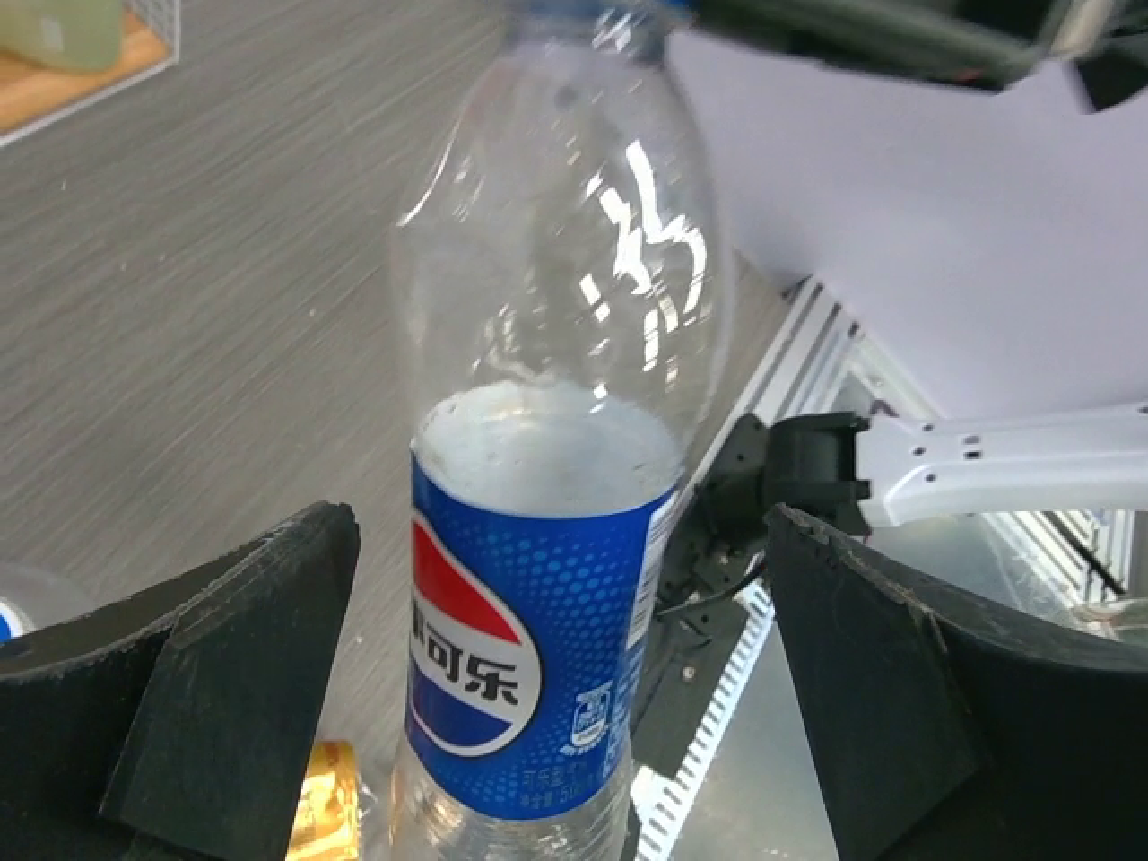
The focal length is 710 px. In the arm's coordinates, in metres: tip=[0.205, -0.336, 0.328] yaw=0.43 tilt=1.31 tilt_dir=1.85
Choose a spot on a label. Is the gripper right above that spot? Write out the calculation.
Label: pixel (531, 608)
Spot straight below the gripper: (559, 520)
Error right in the picture ~ -0.018 m
Error up in the picture ~ -0.023 m
Picture right, in the arm's axes = (cos(yaw), sin(yaw)) = (cos(0.43), sin(0.43)) = (0.909, 0.417)
Picture up, in the arm's axes = (-sin(yaw), cos(yaw)) = (-0.417, 0.909)
Move = error right * picture right + error up * picture up = -0.018 * (0.909, 0.417) + (-0.023) * (-0.417, 0.909) = (-0.007, -0.028) m
Goal = tip + move = (0.205, -0.336) + (-0.007, -0.028) = (0.198, -0.364) m
Distance to move = sqrt((-0.007)**2 + (-0.028)**2) = 0.029 m
Lined up (within 0.02 m)? 0.029 >= 0.02, so no
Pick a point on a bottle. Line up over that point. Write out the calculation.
Bottle: pixel (560, 252)
Spot straight below the gripper: (559, 520)
Error right in the picture ~ -0.029 m
Error up in the picture ~ 0.023 m
Picture right, in the arm's axes = (cos(yaw), sin(yaw)) = (cos(0.43), sin(0.43)) = (0.909, 0.417)
Picture up, in the arm's axes = (-sin(yaw), cos(yaw)) = (-0.417, 0.909)
Move = error right * picture right + error up * picture up = -0.029 * (0.909, 0.417) + 0.023 * (-0.417, 0.909) = (-0.036, 0.009) m
Goal = tip + move = (0.205, -0.336) + (-0.036, 0.009) = (0.169, -0.327) m
Distance to move = sqrt((-0.036)**2 + 0.009**2) = 0.037 m
Lined up already (within 0.02 m)? 0.037 >= 0.02, so no
